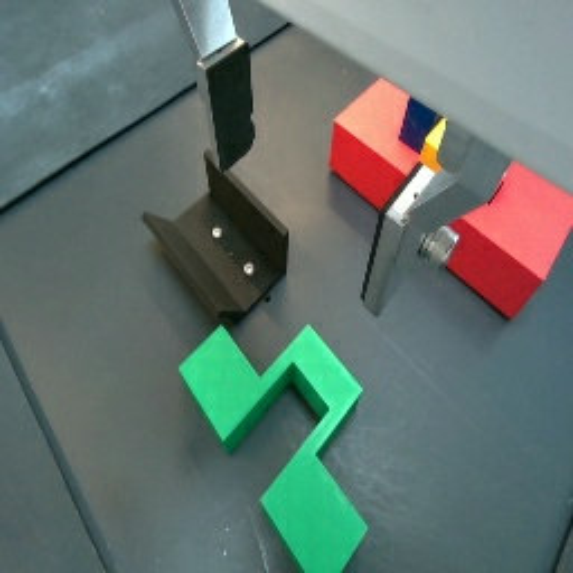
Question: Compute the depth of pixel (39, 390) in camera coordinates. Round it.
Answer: 30 cm

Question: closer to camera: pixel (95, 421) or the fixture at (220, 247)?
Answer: Pixel (95, 421)

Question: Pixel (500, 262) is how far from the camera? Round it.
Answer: 31 cm

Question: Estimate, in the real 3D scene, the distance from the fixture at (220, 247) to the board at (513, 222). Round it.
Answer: 28 cm

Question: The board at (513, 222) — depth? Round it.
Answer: 32 cm

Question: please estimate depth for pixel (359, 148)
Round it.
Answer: 37 cm

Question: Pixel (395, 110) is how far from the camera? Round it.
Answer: 39 cm

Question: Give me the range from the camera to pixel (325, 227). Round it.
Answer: 39 cm

